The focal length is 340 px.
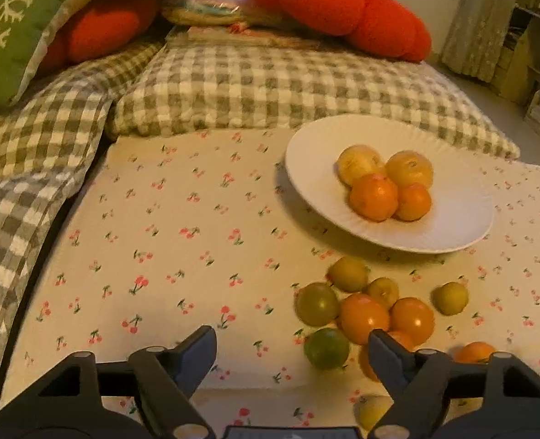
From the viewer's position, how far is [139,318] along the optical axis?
0.756ft

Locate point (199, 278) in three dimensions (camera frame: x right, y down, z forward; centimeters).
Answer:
(-5.6, 4.5, 25.9)

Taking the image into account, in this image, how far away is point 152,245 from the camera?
0.280 meters

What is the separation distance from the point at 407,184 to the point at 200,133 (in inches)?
9.57

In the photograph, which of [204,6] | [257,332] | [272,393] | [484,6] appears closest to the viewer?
[272,393]

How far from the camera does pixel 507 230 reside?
330 millimetres

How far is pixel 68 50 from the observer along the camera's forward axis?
1.376 ft

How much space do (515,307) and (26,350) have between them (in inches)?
16.57

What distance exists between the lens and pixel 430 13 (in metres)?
1.862

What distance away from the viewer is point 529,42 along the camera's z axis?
5.086 ft

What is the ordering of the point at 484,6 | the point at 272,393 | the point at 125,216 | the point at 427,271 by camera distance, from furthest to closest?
1. the point at 484,6
2. the point at 125,216
3. the point at 427,271
4. the point at 272,393

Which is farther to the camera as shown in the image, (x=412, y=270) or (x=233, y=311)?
(x=412, y=270)

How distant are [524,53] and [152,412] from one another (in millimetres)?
2600

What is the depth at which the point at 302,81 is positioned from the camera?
409mm

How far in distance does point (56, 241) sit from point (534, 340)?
45.3 centimetres

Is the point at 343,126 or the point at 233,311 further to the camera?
the point at 343,126

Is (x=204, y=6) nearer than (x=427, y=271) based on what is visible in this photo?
No

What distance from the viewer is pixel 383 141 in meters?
0.369

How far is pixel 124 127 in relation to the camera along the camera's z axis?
1.259 feet

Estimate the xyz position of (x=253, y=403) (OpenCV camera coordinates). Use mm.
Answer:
(-12, 114, 191)

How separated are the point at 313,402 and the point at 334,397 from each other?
1.5 centimetres

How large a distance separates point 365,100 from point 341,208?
0.664 ft

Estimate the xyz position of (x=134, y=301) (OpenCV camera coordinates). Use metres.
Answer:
(-0.104, 0.060, 0.240)
